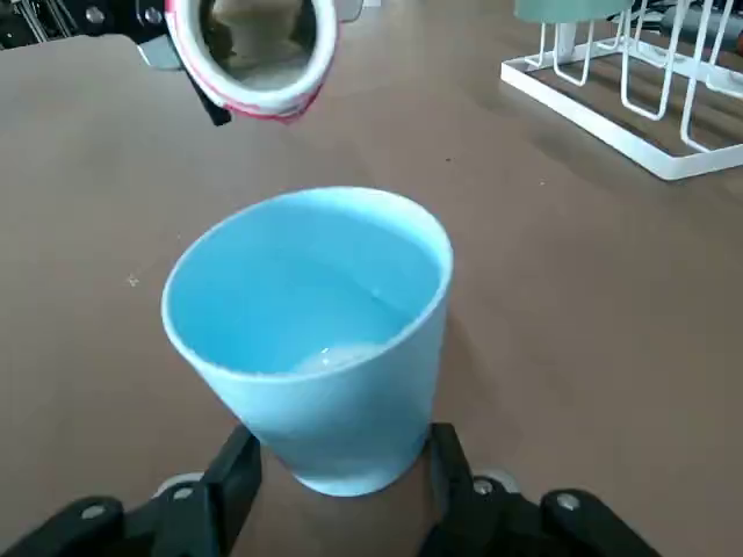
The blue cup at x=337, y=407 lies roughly 6 centimeters from the fingertips.
